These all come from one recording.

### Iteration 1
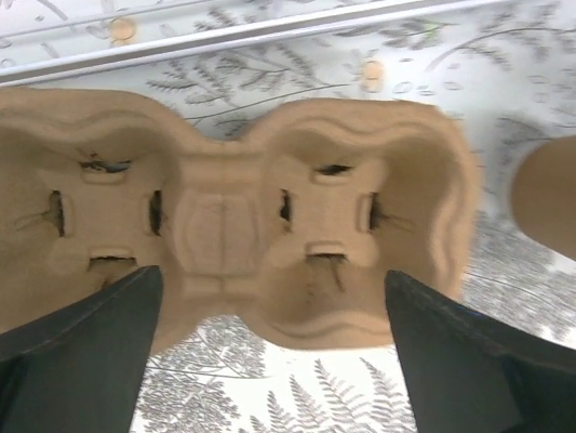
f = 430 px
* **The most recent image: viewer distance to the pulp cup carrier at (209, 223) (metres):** 0.162

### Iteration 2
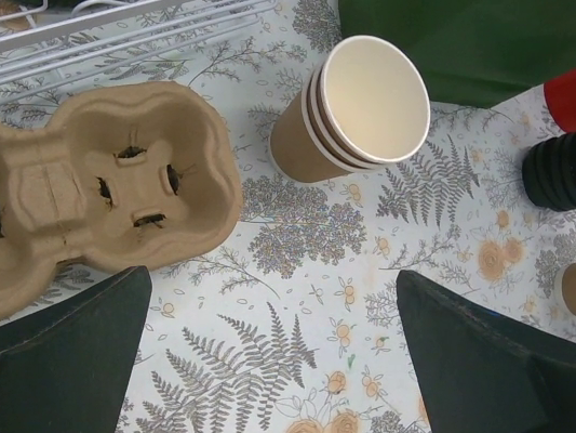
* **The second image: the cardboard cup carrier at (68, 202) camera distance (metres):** 0.217
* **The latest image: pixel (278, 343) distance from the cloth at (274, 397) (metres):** 0.043
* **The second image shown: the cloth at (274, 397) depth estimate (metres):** 0.338
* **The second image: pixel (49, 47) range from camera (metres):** 0.305
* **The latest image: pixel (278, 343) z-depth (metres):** 0.348
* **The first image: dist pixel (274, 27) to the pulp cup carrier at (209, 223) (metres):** 0.130
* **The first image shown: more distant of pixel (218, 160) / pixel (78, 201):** pixel (78, 201)
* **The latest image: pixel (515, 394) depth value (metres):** 0.076
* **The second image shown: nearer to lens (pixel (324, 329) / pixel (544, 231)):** pixel (324, 329)
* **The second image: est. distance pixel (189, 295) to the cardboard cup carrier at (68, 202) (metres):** 0.131
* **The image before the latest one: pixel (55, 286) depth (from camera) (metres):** 0.191
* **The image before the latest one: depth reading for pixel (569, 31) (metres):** 0.261
